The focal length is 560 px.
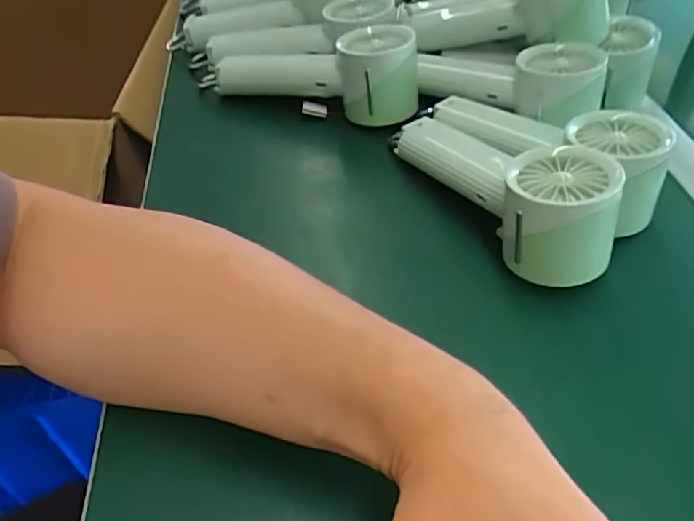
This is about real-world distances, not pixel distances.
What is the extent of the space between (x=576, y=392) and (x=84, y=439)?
710 mm

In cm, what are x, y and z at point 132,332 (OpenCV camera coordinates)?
(-9.4, 3.1, 24.6)

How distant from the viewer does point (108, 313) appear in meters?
0.25

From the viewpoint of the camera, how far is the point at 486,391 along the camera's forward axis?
0.671ft

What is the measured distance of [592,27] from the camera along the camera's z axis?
43.8 cm

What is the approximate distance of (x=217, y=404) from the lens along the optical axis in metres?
0.25

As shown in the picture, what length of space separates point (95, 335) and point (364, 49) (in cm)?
30.2

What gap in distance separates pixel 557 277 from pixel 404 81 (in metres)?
0.21

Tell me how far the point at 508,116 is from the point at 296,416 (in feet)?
0.99

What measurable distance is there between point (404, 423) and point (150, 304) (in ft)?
0.41

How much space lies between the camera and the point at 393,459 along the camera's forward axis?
20.3 cm

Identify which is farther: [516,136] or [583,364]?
[516,136]

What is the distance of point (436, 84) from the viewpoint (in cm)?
46.7

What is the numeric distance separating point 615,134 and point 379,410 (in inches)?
9.95

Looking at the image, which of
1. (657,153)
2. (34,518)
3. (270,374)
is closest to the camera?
(270,374)

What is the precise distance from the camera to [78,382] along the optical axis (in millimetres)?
276

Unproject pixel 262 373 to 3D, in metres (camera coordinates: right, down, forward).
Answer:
(-0.034, 0.046, 0.226)

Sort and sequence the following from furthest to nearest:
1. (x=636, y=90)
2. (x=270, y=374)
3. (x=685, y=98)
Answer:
(x=685, y=98) > (x=636, y=90) > (x=270, y=374)

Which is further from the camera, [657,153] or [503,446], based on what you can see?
[657,153]

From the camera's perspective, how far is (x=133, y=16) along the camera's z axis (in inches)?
33.27

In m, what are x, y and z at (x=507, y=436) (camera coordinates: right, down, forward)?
(0.054, 0.060, 0.189)

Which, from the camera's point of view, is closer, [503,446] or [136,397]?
[503,446]

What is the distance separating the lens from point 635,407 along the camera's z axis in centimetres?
37.2
